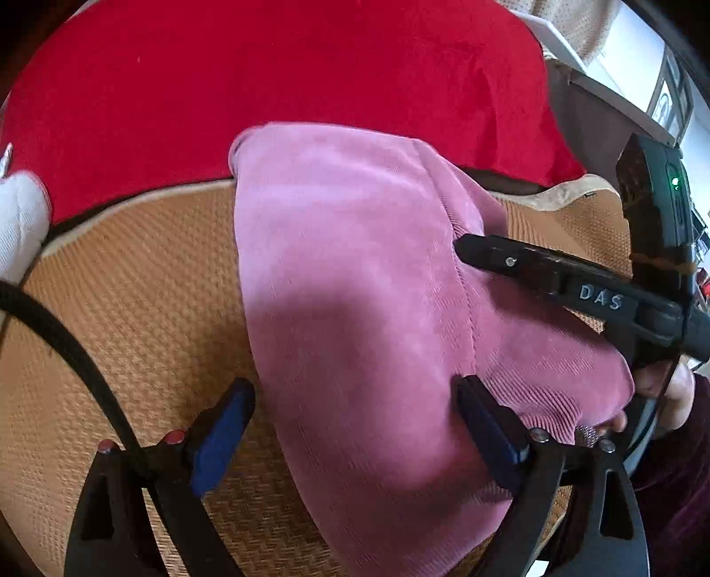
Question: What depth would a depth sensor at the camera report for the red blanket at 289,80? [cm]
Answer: 29.9 centimetres

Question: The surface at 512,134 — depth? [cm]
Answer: 40.7 centimetres

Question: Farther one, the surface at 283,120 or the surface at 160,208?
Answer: the surface at 283,120

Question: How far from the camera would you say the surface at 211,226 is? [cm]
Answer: 25.3 centimetres

